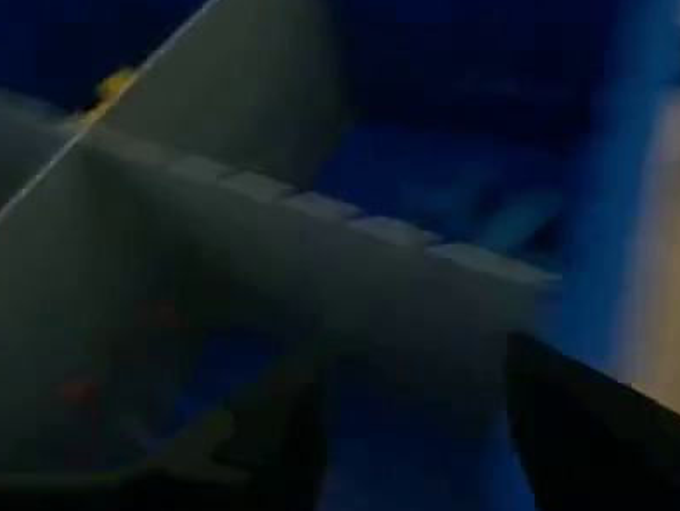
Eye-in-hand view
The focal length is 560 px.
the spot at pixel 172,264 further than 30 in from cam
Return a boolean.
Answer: False
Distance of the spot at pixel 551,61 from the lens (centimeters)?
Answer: Around 37.1 cm
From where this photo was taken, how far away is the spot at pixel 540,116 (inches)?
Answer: Around 16.2 in
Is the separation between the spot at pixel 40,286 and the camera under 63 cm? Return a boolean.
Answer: True
